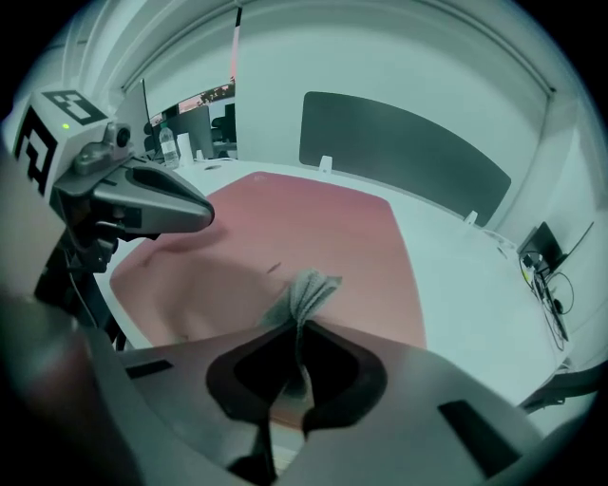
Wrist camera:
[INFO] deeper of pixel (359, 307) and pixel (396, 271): pixel (396, 271)
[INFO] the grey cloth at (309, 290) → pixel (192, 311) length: 11.2 cm
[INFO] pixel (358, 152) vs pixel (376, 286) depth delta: 23.3 cm
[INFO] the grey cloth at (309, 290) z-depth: 10.8 cm
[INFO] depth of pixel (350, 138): 36.3 cm
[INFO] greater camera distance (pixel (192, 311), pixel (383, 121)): pixel (383, 121)
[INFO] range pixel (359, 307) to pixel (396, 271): 8.2 cm
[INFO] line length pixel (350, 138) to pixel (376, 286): 43.4 cm
